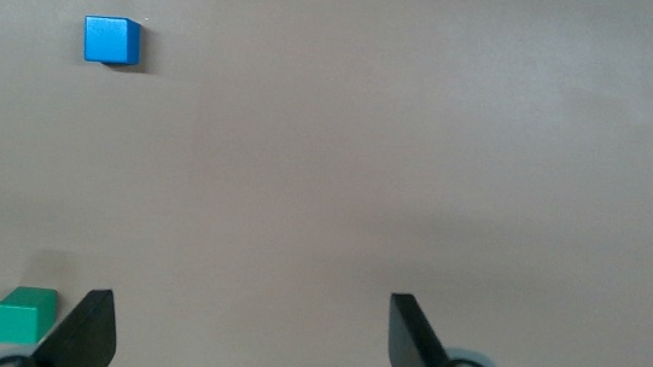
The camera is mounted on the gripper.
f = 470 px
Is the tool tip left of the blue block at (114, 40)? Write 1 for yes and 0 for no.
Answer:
0
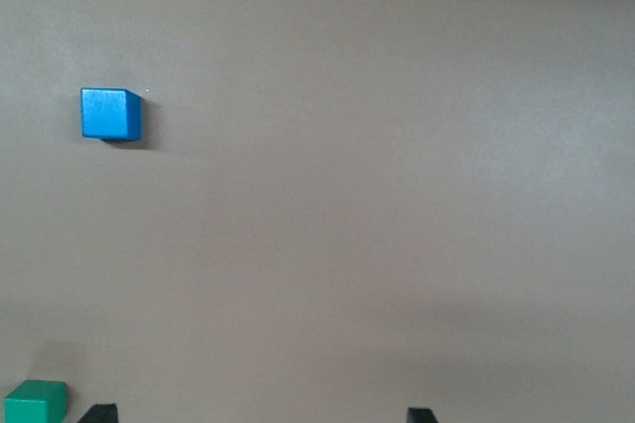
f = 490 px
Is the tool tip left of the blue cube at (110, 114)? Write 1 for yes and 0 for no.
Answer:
0
